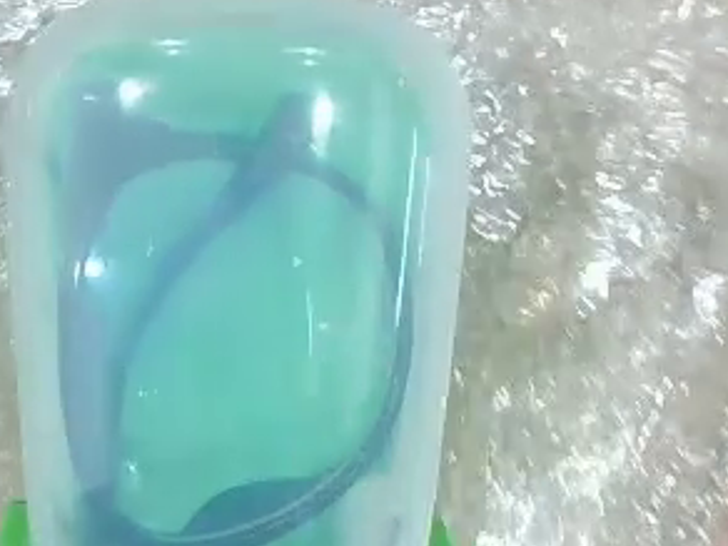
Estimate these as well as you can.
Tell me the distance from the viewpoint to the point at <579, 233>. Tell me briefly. 164 mm from the camera.
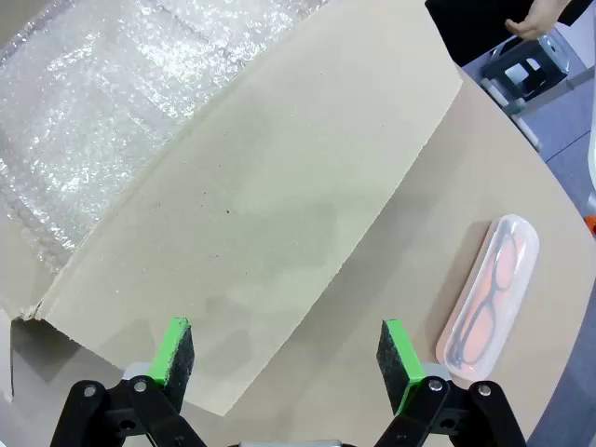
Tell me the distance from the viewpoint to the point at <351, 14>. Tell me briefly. 173 mm from the camera.
